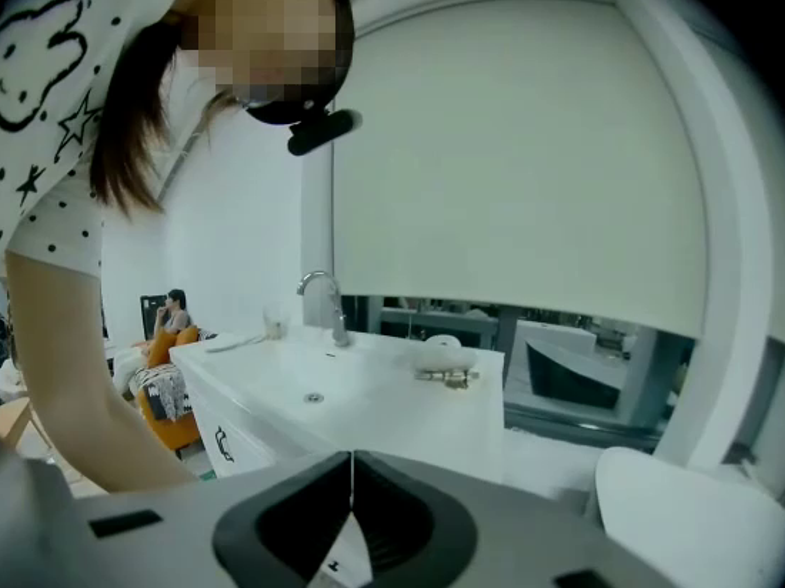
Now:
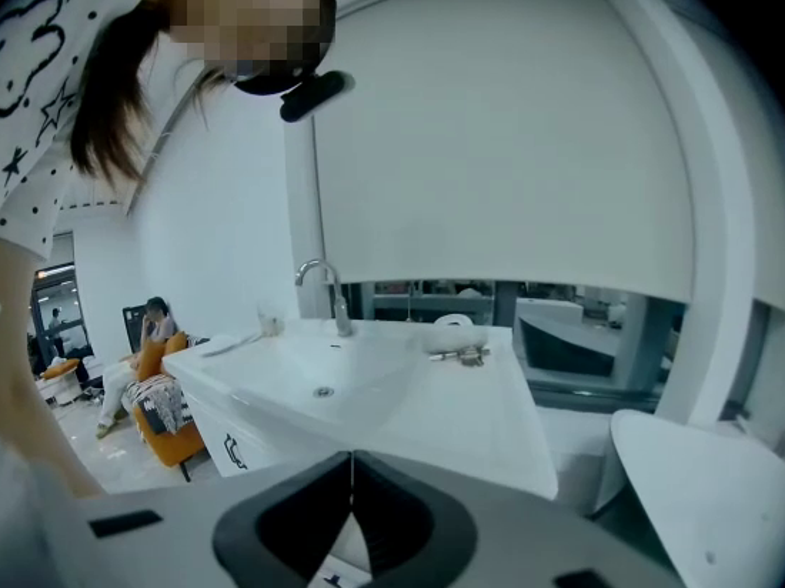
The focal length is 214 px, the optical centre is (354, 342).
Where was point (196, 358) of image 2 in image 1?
[200, 353]
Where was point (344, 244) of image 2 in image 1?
[352, 257]
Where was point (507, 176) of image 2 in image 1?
[515, 198]
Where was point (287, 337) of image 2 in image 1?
[288, 342]
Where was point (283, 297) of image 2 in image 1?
[289, 303]
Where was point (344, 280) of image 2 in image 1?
[347, 292]
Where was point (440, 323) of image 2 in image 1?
[430, 342]
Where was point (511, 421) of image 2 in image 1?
[476, 449]
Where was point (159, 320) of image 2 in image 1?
[174, 311]
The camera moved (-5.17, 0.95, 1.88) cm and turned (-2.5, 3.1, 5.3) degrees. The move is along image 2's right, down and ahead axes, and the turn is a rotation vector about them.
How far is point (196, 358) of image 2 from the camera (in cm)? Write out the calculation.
Match in image 1: (200, 353)
Lens distortion: too large to triangulate
Depth ≈ 64.0 cm
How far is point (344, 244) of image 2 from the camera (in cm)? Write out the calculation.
Match in image 1: (352, 257)
Lens distortion: small
Without the rotation = (352, 257) rotated by (2.5, -3.1, -5.3) degrees = (332, 247)
Parallax in x = 332 - 344 = -12 px
Pixels from centre = 332 - 354 = -22 px
Depth = (focal length * move right - pixels from centre * move ahead) / parallax = (214 * (-5.17) - (-22) * 1.88) / (-12) = (-1106.38 - (-41.36)) / (-12) = -1065.02 / (-12) = 88.8 cm
